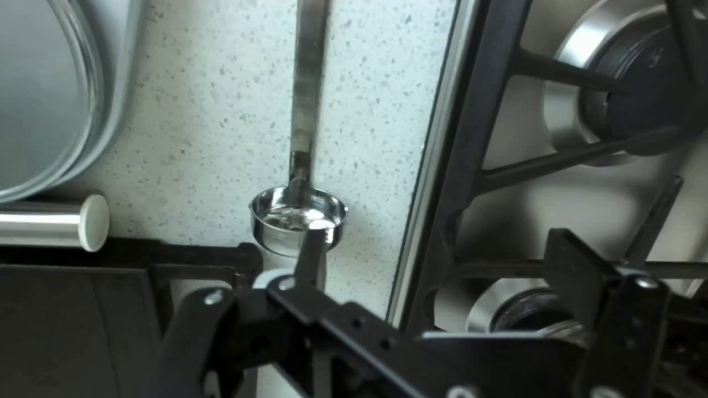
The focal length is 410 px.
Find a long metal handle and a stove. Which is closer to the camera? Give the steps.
Long metal handle: at (313, 57), depth ≈ 22.7 cm
Stove: at (566, 139), depth ≈ 30.4 cm
Compare the depths: 22.7 < 30.4
Answer: long metal handle
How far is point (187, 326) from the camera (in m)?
0.097
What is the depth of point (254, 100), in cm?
23.5
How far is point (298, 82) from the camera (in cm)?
23.3
